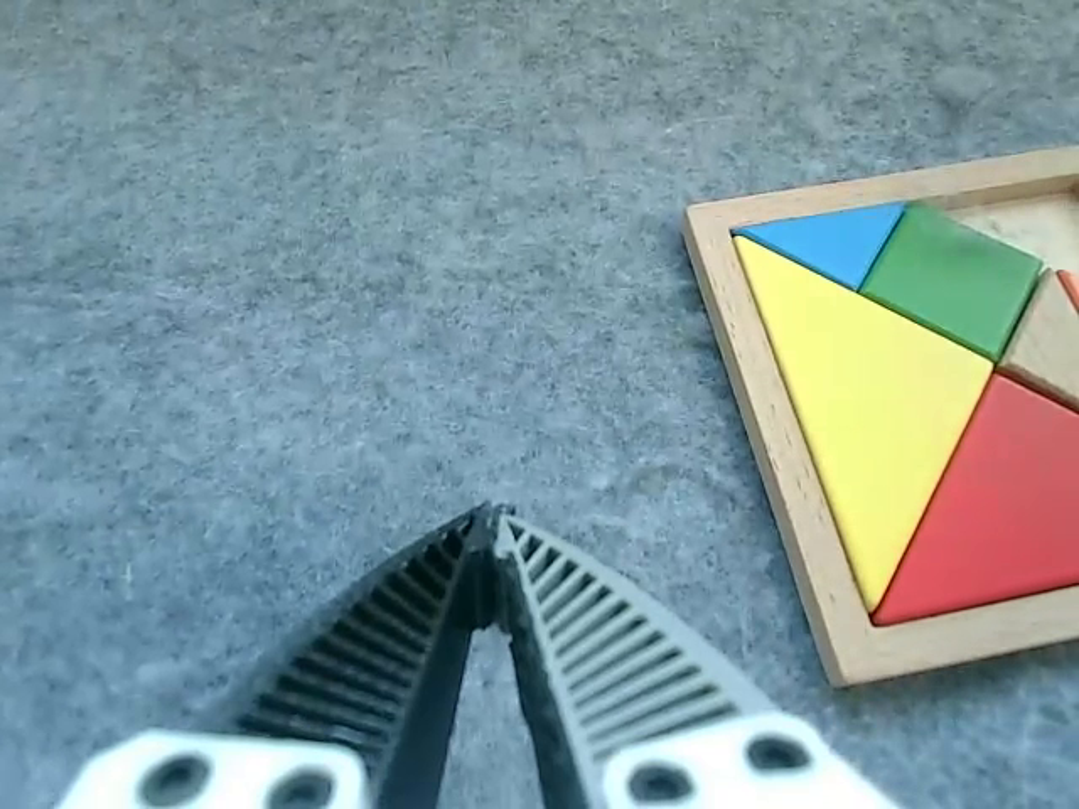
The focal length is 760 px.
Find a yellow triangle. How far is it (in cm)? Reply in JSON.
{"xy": [882, 388], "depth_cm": 17.4}
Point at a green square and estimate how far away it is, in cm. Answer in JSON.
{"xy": [961, 282], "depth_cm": 18.6}
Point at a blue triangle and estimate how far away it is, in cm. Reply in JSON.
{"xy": [840, 243], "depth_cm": 19.2}
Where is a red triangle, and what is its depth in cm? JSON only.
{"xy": [998, 530], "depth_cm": 16.0}
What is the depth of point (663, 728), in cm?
8.0
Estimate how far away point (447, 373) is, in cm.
18.8
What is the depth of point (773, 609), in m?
0.16
